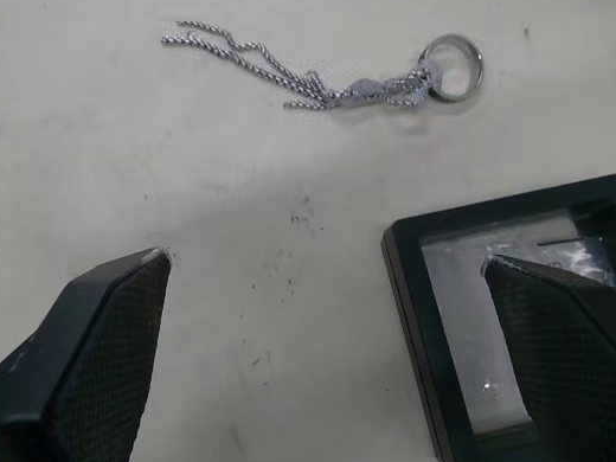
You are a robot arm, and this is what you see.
Q: Give the depth of the point at (530, 334) relative to the camera. Measure in mm. Roughly is fine.
A: approximately 87 mm
Q: which is deeper the point at (600, 267) or the point at (200, 13)
A: the point at (200, 13)
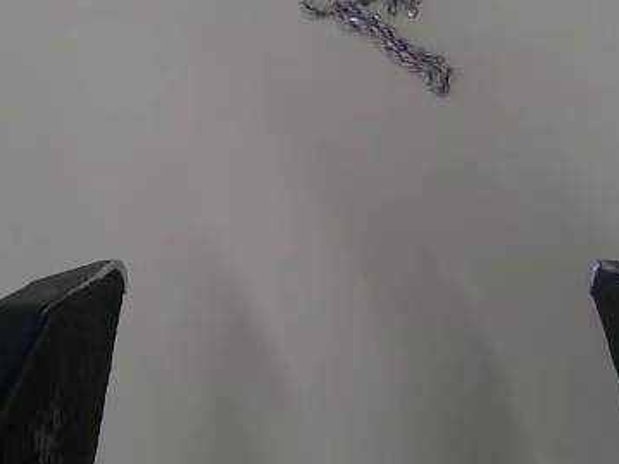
Q: Give the depth of the point at (516, 445) relative to the camera. Measure in mm. Roughly is fine.
A: approximately 127 mm
Q: which is deeper the point at (28, 328) or the point at (230, 233)
A: the point at (230, 233)
